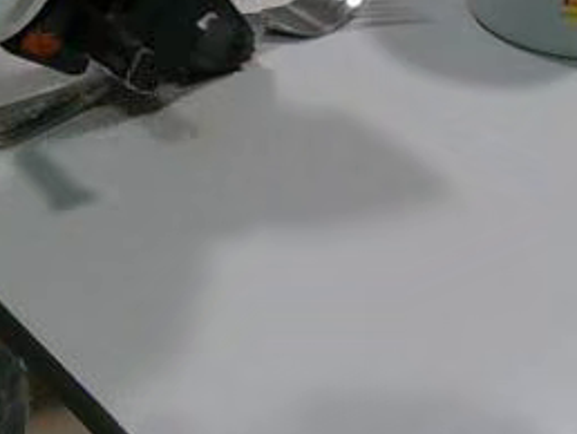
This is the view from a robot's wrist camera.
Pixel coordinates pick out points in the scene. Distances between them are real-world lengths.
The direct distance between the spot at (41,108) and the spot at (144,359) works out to 11 cm.
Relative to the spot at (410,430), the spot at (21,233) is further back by 4 cm.
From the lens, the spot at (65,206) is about 28 cm away.
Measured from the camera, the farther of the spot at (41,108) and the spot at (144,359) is the spot at (41,108).
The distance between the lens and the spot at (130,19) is 30 cm.
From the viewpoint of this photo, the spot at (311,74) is 34 cm away.
